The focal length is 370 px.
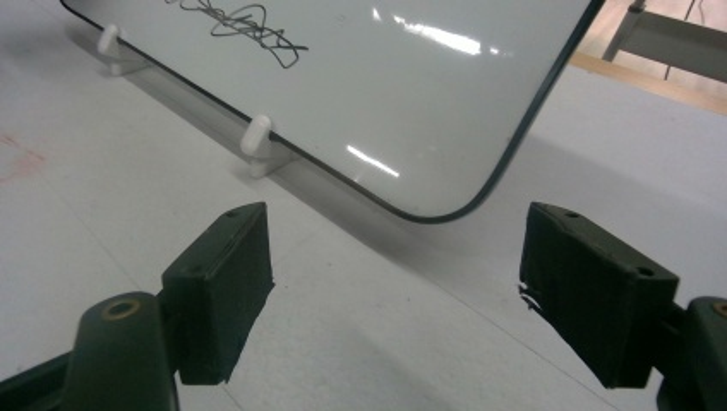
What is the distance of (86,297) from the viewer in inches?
6.22

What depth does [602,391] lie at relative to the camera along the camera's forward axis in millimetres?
145

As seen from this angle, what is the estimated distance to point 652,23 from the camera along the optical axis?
4.111ft

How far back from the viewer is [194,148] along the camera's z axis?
0.232m

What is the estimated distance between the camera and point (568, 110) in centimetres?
29.8

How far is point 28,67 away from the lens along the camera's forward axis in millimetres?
284

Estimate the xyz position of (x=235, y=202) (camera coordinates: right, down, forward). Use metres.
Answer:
(-0.069, -0.001, 0.202)

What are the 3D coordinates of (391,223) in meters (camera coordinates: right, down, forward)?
(0.015, 0.010, 0.200)

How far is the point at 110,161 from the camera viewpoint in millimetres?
218

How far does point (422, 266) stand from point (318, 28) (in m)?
0.133

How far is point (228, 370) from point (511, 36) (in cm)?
15.5

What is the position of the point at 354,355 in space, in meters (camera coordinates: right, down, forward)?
(-0.003, 0.060, 0.149)

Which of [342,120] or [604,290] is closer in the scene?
[604,290]

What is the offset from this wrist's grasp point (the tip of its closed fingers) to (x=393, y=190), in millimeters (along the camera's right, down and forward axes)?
(5, -13, 58)

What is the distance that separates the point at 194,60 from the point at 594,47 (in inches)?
82.66

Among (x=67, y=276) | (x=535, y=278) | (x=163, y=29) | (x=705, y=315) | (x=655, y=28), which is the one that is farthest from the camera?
(x=655, y=28)

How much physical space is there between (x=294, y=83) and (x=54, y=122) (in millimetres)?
169

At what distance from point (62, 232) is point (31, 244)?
12 millimetres

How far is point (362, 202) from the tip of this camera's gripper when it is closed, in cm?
9.7

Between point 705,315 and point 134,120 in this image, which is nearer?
point 705,315

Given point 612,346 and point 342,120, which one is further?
point 342,120

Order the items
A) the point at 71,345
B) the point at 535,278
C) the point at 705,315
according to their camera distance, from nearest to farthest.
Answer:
the point at 705,315, the point at 535,278, the point at 71,345

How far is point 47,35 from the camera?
0.323 meters

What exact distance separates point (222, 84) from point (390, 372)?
0.183m

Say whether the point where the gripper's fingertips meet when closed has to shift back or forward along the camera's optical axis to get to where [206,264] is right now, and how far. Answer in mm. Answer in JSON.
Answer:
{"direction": "back", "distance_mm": 42}

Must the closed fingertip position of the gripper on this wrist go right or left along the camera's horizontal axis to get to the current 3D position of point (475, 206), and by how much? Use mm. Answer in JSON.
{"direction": "right", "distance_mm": 38}

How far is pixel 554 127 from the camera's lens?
0.918 feet
